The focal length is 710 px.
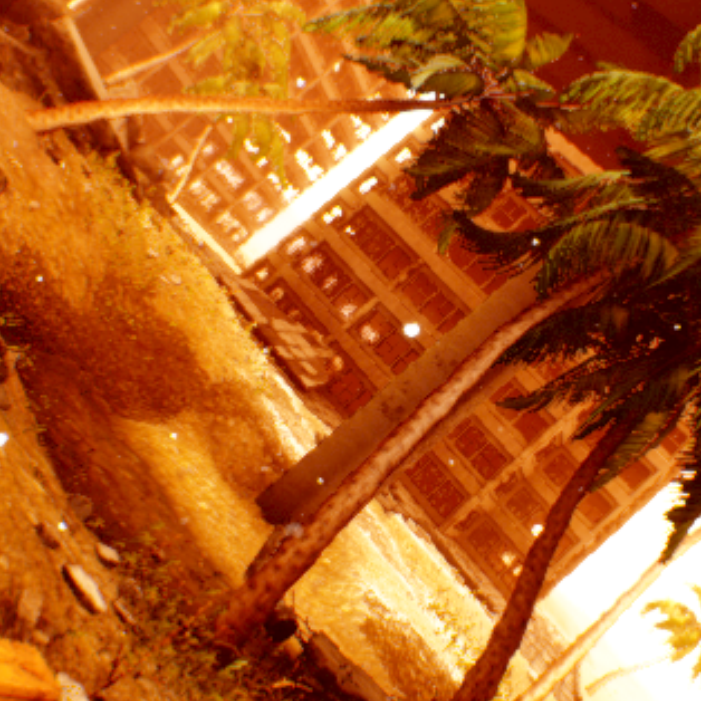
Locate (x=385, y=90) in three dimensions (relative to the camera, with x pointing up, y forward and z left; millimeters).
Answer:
(24642, 68663, -3707)

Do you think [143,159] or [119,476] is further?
[143,159]

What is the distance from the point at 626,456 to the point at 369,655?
837 cm

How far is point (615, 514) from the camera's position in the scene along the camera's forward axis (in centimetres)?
3887

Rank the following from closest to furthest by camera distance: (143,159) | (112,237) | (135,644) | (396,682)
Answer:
(135,644) < (396,682) < (112,237) < (143,159)

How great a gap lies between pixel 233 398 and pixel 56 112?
30.3ft

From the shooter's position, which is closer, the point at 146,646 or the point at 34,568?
the point at 34,568

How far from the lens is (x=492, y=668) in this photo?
9.04 meters

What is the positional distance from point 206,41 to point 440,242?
25552 millimetres

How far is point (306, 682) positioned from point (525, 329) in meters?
6.72

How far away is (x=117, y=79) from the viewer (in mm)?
35789

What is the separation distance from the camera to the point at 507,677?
23.1 meters

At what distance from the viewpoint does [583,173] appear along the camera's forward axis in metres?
35.4

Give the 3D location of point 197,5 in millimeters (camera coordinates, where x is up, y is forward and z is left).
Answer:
(16164, 35138, 6920)

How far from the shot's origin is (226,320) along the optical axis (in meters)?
24.6

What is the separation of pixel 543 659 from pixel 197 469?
23.0 meters

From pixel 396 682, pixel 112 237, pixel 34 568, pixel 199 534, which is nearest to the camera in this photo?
pixel 34 568

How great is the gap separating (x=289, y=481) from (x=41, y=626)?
15.3 m

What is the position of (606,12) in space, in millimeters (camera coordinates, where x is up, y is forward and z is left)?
(10698, 22068, -8194)

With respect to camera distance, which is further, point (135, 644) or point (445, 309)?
point (445, 309)

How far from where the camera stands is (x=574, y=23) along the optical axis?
23605mm

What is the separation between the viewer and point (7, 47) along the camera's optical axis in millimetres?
16795

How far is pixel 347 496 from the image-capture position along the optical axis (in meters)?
8.56
